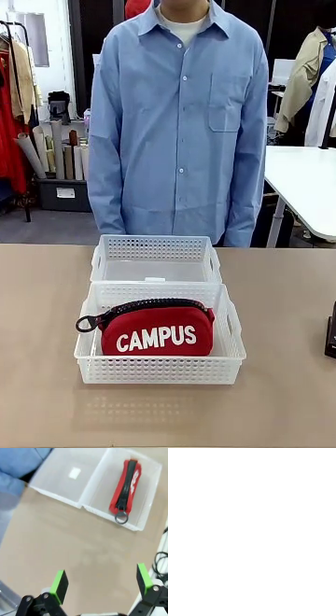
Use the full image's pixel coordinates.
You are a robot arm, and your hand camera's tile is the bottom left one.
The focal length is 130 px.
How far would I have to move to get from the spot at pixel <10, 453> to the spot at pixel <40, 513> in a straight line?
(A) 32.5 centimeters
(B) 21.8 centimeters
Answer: (A) 32.5 centimeters
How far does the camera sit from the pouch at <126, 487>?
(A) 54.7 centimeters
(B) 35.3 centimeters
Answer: (B) 35.3 centimeters
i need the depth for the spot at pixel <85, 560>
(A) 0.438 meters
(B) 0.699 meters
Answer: (A) 0.438 meters
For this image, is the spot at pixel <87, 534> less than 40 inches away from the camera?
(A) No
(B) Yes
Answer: (B) Yes
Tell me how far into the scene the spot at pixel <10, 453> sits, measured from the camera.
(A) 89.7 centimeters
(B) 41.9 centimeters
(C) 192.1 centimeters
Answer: (B) 41.9 centimeters
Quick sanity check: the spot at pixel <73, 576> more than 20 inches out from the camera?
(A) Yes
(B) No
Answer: (B) No
